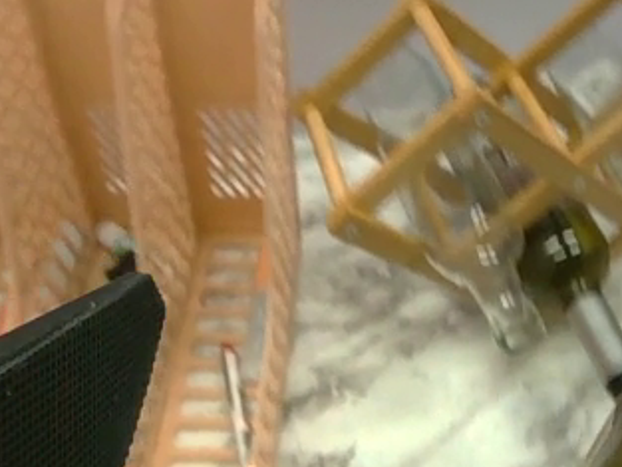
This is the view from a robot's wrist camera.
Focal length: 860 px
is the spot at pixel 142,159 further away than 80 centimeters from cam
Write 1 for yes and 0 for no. 0
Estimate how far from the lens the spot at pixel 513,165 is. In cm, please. Approx. 54.3 centimeters
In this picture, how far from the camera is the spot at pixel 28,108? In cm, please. Approx. 58.7 centimeters
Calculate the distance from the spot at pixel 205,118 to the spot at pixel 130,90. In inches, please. Approx. 4.7 inches
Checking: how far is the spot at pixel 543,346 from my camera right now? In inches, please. Approx. 25.2 inches
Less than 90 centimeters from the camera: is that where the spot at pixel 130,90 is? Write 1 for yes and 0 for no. 1
